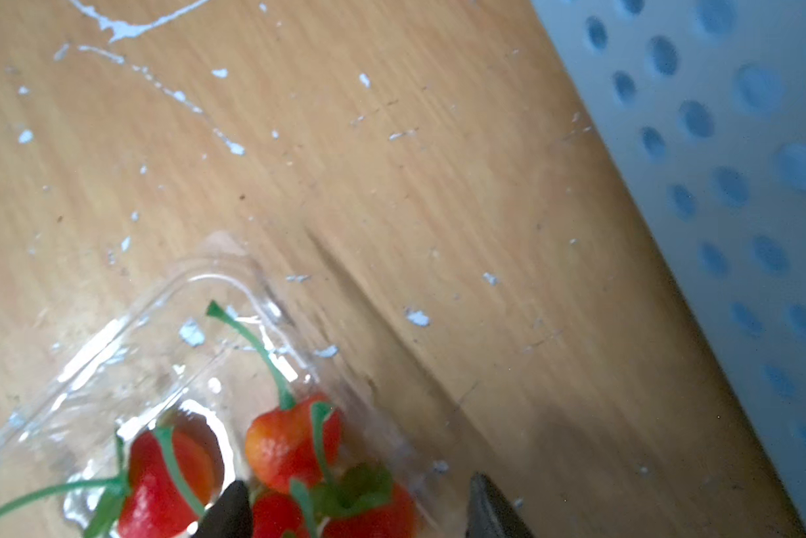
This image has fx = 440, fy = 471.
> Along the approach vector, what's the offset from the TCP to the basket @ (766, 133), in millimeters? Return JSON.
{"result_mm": 18}
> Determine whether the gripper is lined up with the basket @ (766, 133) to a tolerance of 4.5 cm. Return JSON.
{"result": false}
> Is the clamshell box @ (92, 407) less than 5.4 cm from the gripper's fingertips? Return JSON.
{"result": false}
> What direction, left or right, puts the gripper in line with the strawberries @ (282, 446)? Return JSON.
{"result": "left"}
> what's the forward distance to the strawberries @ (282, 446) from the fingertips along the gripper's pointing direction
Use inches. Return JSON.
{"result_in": 0.9}
